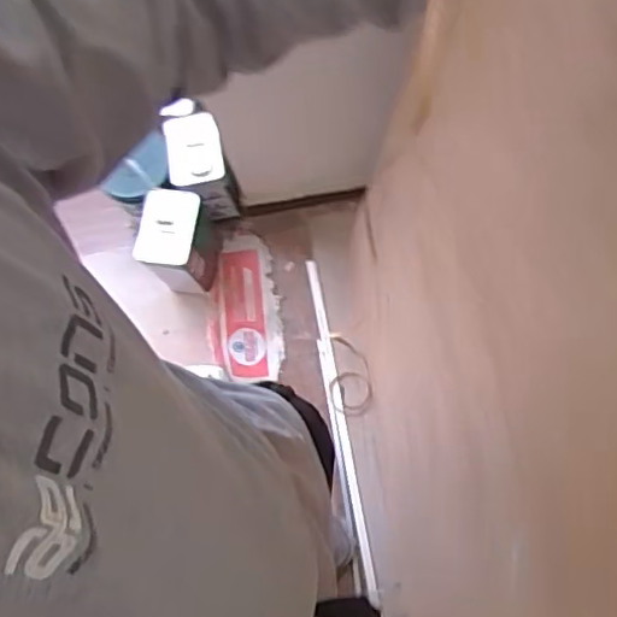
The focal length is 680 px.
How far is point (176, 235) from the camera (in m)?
1.389
